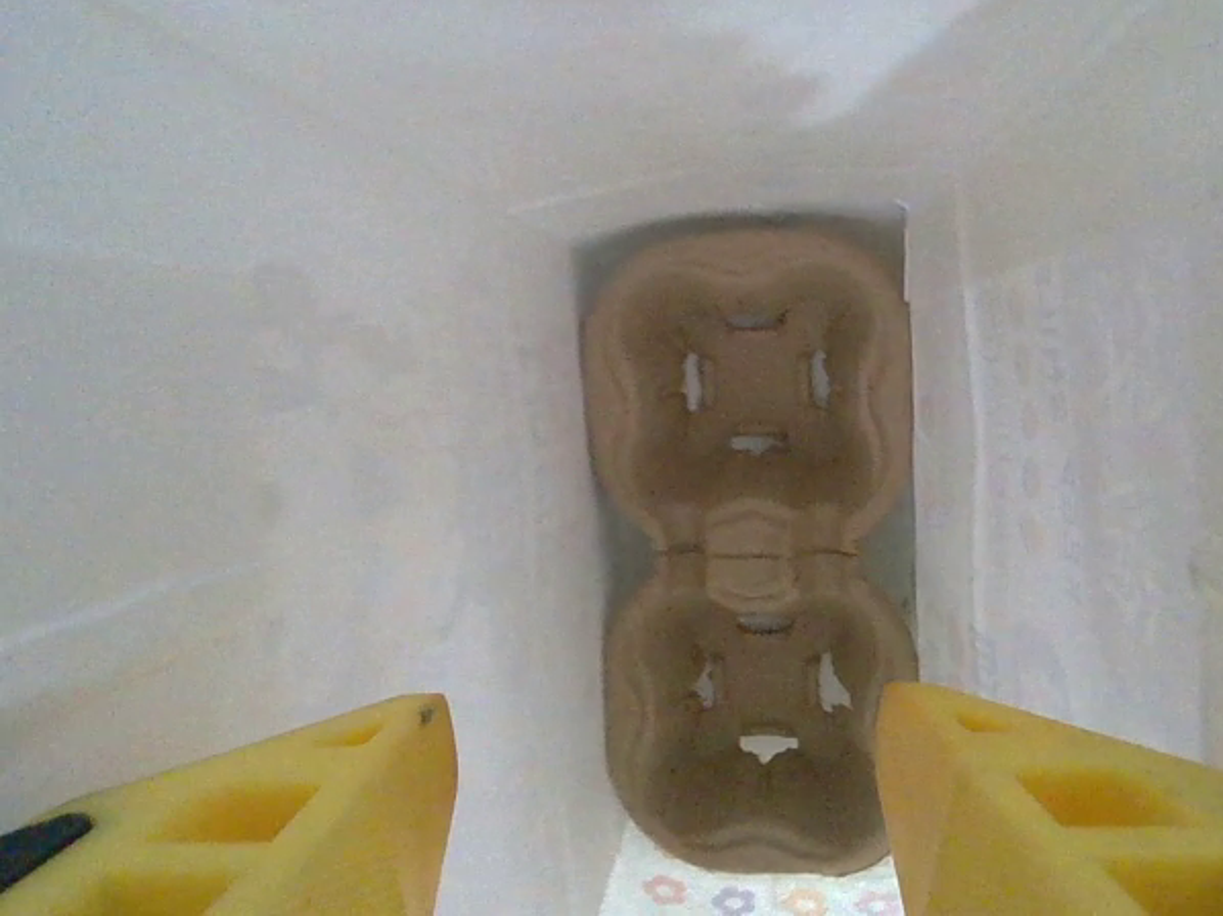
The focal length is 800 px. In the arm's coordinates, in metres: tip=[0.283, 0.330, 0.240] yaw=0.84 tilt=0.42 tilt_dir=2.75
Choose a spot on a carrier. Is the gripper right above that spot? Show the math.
Carrier: pixel (747, 548)
Where the gripper would land: (742, 506)
Error right in the image ≈ 0.001 m
Error up in the image ≈ -0.014 m
Image right, in the arm's axes = (cos(yaw), sin(yaw)) = (cos(0.84), sin(0.84)) = (0.667, 0.745)
Image up, in the arm's axes = (-sin(yaw), cos(yaw)) = (-0.745, 0.667)
Move = error right × image right + error up × image up = 0.001 × (0.667, 0.745) + (-0.014) × (-0.745, 0.667) = (0.011, -0.009) m
Target = tip + move = (0.283, 0.330) + (0.011, -0.009) = (0.294, 0.321) m
Distance to move = √(0.011² + (-0.009)²) = 0.014 m
Lined up (within 0.02 m)? 0.014 < 0.02, so yes
